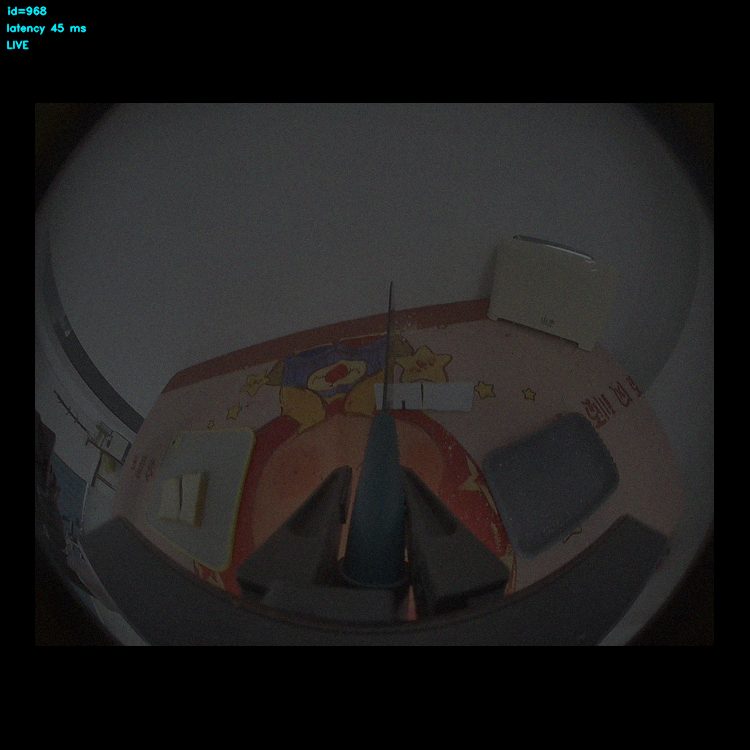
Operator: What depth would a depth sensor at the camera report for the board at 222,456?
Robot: 8.1 inches.
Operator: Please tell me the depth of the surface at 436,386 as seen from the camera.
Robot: 8.0 inches.
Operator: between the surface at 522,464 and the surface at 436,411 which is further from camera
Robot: The surface at 436,411.
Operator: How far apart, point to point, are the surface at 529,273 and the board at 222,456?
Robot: 21.9 inches.
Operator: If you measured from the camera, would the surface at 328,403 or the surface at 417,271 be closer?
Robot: The surface at 328,403.
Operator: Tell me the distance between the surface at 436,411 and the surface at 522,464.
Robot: 4.4 inches.
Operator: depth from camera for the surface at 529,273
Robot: 8.8 inches.
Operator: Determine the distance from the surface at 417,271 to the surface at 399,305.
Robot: 3.3 inches.
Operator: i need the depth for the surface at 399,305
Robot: 15.6 inches.
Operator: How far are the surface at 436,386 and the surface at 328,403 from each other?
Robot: 5.7 inches.
